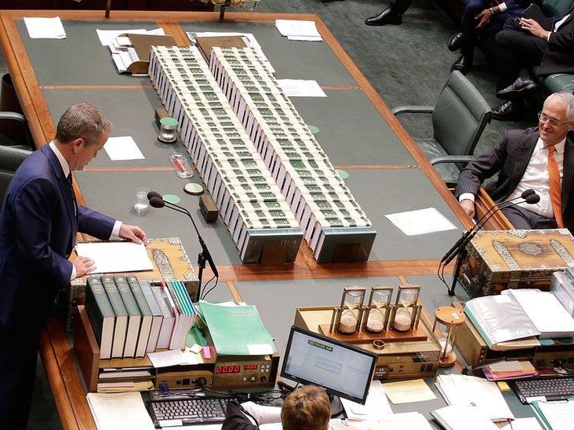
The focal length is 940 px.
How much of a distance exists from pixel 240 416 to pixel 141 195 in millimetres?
1814

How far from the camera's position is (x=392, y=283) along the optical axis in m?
4.78

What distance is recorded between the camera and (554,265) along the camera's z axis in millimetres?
4734

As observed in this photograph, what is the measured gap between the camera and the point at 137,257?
4.31 metres

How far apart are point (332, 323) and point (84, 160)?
4.18ft

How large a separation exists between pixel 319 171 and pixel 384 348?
1359mm

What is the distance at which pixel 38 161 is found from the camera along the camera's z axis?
3867 millimetres

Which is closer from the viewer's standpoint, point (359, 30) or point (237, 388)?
point (237, 388)

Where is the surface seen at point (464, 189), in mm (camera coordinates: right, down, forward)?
(1060, -154, 5610)

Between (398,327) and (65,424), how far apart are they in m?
1.48

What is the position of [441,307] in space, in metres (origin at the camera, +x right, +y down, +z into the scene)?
(0.72, 0.43, 4.42)

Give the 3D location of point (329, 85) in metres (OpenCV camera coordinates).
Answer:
(0.30, -0.90, 6.58)

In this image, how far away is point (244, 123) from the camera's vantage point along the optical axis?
5.68 m

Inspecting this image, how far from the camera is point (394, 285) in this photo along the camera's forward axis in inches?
187

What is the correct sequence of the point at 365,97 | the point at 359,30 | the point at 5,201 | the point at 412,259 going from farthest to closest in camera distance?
the point at 359,30 → the point at 365,97 → the point at 412,259 → the point at 5,201

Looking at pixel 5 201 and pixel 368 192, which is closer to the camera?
pixel 5 201

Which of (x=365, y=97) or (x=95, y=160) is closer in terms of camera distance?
(x=95, y=160)

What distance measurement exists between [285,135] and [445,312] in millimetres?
1594

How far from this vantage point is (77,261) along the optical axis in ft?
13.5

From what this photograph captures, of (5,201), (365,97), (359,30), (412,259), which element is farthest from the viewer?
(359,30)

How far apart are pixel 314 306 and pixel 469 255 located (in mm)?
922

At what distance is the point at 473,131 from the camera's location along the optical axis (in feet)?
20.5

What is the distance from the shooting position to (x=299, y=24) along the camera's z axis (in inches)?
287
